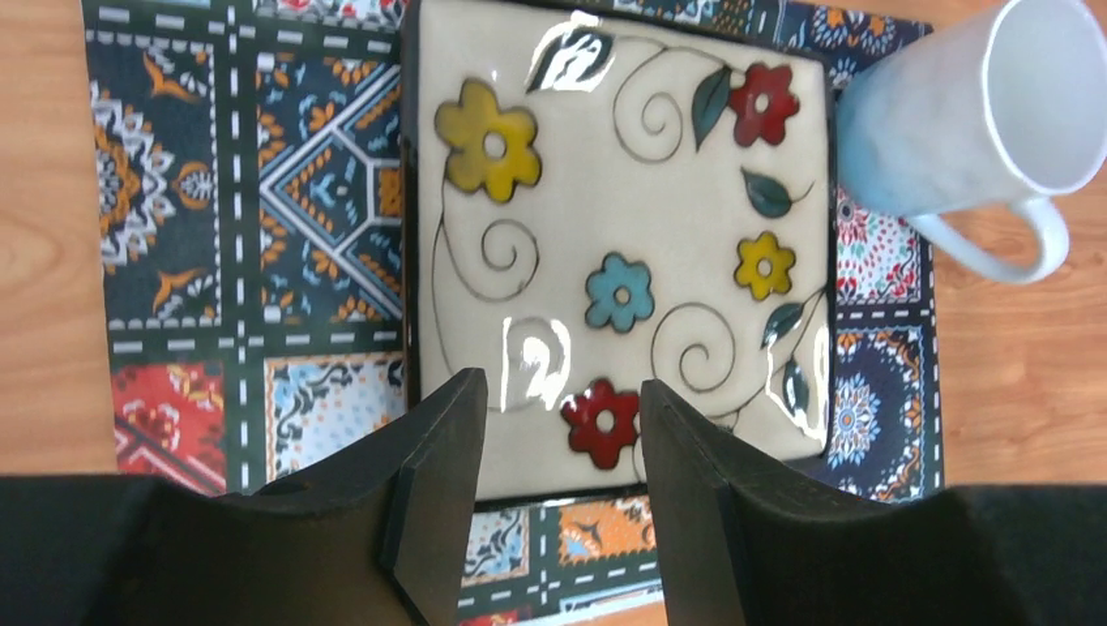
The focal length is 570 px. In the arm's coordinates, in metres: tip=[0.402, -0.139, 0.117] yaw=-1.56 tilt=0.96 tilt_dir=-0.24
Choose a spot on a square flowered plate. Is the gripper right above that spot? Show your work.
Square flowered plate: at (616, 136)
Where the gripper would land: (487, 371)
Gap right in the image ≈ 0.054 m
Gap up in the image ≈ 0.106 m
Image right, in the arm's axes = (cos(yaw), sin(yaw)) = (cos(-1.56), sin(-1.56)) = (0.011, -1.000)
Image up, in the arm's axes = (-sin(yaw), cos(yaw)) = (1.000, 0.011)
Move = gap right · image right + gap up · image up = 0.054 · (0.011, -1.000) + 0.106 · (1.000, 0.011) = (0.107, -0.053) m
Target = tip + move = (0.402, -0.139) + (0.107, -0.053) = (0.509, -0.192) m
Length of the move = √(0.107² + (-0.053)²) = 0.119 m
Lined up (within 0.02 m)? 0.119 ≥ 0.02, so no
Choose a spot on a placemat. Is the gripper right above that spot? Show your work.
Placemat: at (243, 84)
Where the gripper would land: (487, 371)
Gap right in the image ≈ -0.097 m
Gap up in the image ≈ 0.108 m
Image right, in the arm's axes = (cos(yaw), sin(yaw)) = (cos(-1.56), sin(-1.56)) = (0.011, -1.000)
Image up, in the arm's axes = (-sin(yaw), cos(yaw)) = (1.000, 0.011)
Move = gap right · image right + gap up · image up = -0.097 · (0.011, -1.000) + 0.108 · (1.000, 0.011) = (0.107, 0.098) m
Target = tip + move = (0.402, -0.139) + (0.107, 0.098) = (0.509, -0.041) m
Length of the move = √(0.107² + 0.098²) = 0.145 m
Lined up (within 0.02 m)? 0.145 ≥ 0.02, so no
